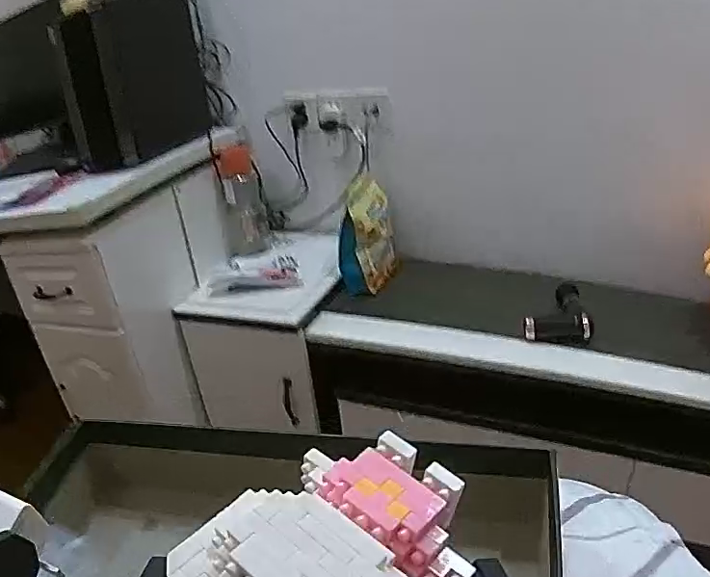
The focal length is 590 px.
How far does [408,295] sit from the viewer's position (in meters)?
1.213

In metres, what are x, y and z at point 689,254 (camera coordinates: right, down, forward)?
(0.692, -0.104, 1.105)

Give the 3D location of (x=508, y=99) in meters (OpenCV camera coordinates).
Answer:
(0.305, -0.391, 1.137)

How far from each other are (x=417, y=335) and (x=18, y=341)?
1.729 m

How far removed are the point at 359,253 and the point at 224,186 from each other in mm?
363

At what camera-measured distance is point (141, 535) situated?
0.311 m

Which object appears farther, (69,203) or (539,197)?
(539,197)

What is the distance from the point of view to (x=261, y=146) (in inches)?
54.68

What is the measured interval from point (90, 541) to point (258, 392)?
92.4 centimetres

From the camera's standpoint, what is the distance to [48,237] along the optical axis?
1.025 m

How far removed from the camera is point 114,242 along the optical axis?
1044 millimetres

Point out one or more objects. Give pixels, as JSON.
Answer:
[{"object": "dark-rimmed tray", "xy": [545, 536]}]

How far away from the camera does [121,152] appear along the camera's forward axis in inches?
45.06

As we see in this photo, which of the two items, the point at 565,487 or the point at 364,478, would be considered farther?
the point at 565,487

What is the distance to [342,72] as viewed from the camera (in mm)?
1243

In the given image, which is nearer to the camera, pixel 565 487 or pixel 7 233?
pixel 565 487

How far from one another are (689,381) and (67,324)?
1179mm

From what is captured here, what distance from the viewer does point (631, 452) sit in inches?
36.34
